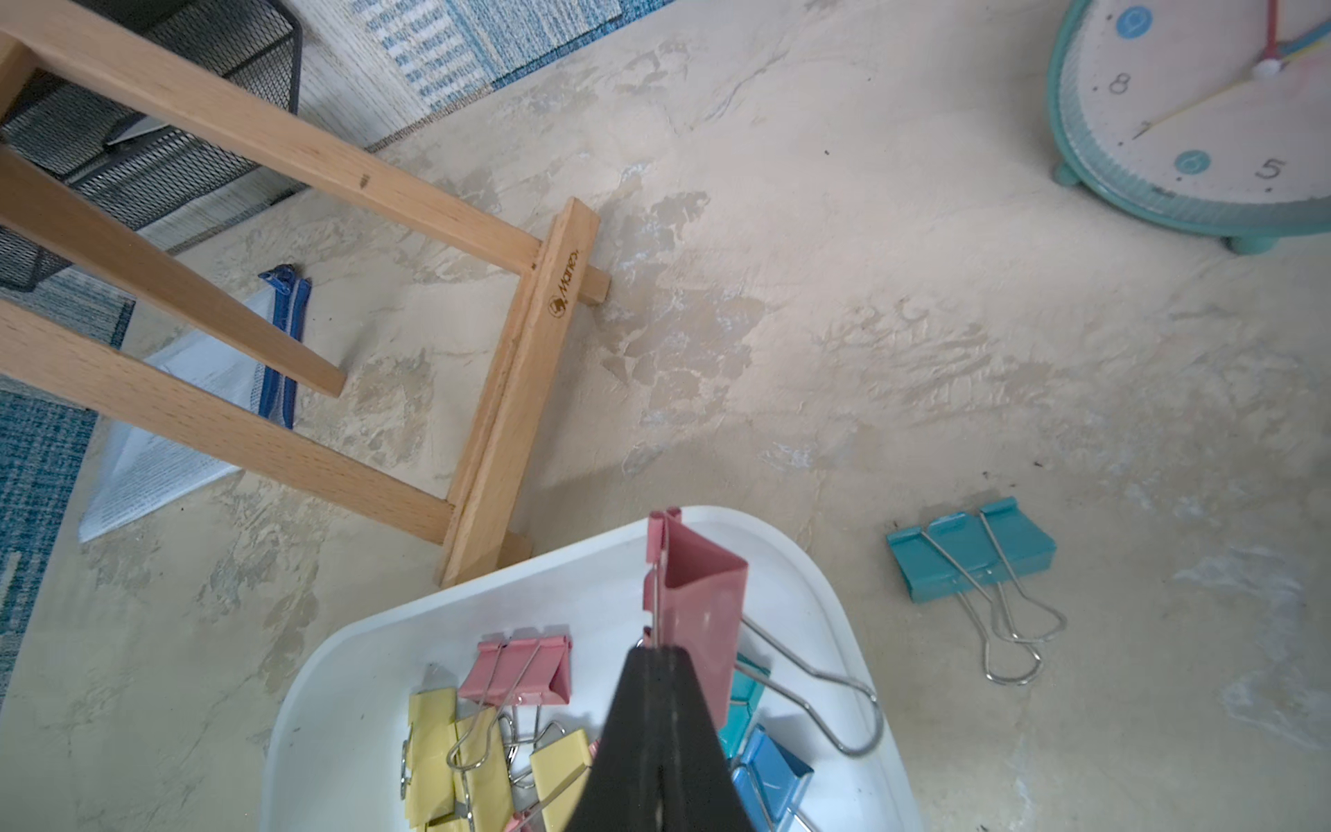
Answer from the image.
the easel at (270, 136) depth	18.1 centimetres
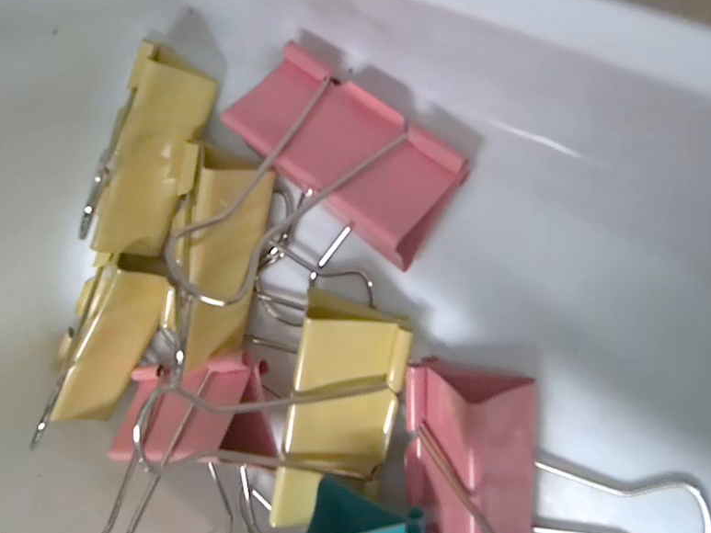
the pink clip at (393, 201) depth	13.4 centimetres
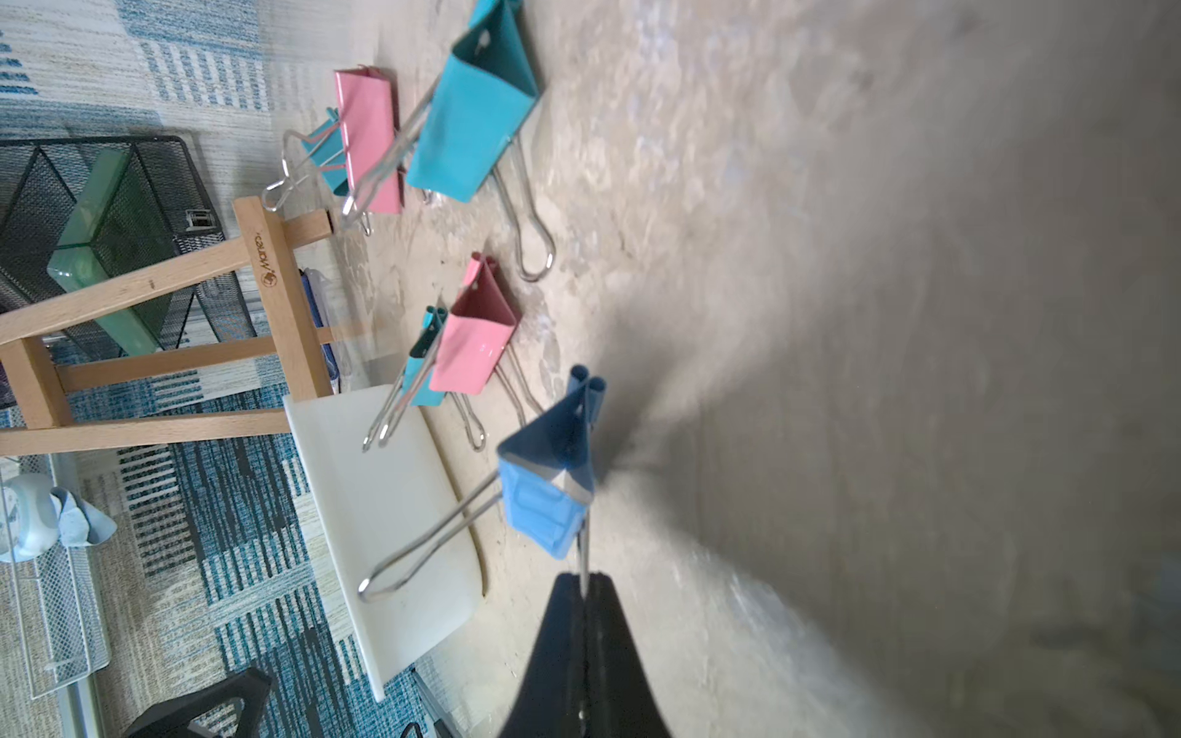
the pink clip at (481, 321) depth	12.7 centimetres
